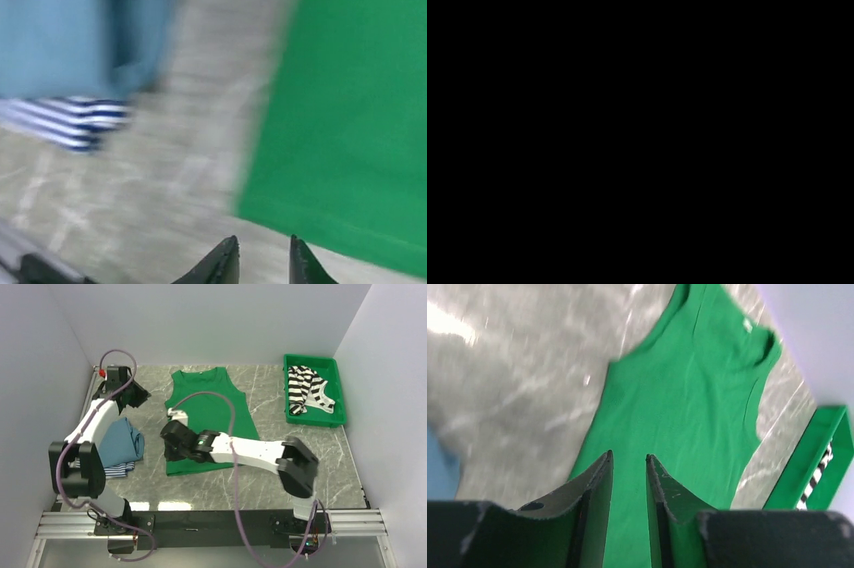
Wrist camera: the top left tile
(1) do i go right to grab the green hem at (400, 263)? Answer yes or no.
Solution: Yes
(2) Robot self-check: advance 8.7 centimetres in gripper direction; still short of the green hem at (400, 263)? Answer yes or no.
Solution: No
